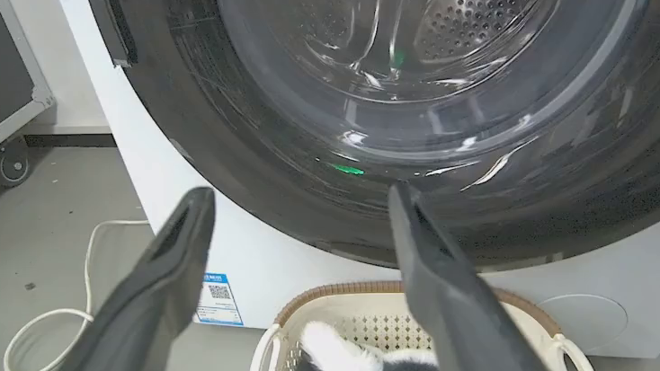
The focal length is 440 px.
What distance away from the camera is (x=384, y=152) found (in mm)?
416

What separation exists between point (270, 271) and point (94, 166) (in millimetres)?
811

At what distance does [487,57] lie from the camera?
0.376 meters

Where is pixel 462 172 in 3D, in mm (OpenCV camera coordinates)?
(114, -12, 383)

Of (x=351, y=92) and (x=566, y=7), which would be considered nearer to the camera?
(x=566, y=7)

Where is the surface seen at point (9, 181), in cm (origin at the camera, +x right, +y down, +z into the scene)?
(-82.0, -0.8, 107.5)

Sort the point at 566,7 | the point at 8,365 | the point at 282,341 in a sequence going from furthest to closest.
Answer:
the point at 8,365
the point at 282,341
the point at 566,7

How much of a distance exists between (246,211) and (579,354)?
1.102 ft

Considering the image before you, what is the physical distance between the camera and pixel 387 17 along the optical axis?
0.373 meters

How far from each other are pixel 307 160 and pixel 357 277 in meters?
0.181

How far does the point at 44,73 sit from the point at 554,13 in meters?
1.189

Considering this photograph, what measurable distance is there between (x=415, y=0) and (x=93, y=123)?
107.1cm

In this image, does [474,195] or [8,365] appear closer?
[474,195]

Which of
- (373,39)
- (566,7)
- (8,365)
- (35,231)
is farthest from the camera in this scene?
(35,231)

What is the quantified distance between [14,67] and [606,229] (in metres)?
1.232

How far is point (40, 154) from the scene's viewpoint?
121.1 cm

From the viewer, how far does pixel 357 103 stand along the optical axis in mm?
414

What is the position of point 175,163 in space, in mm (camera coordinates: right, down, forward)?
(-166, -23, 462)

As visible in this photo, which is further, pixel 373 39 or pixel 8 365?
pixel 8 365

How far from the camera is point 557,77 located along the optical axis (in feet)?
1.168

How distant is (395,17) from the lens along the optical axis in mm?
372

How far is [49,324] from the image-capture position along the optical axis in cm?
71.2

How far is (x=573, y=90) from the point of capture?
0.349 metres
